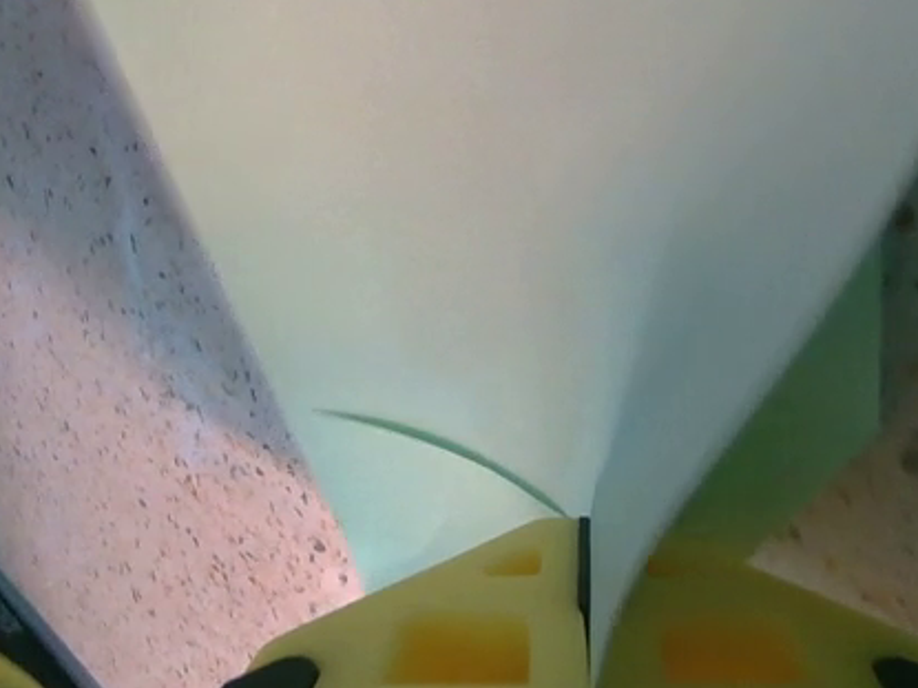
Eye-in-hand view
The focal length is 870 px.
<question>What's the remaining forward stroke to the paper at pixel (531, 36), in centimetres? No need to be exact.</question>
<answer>3 cm.</answer>
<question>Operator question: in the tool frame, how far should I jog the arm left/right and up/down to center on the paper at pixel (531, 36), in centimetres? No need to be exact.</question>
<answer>1 cm to the left, 5 cm up.</answer>
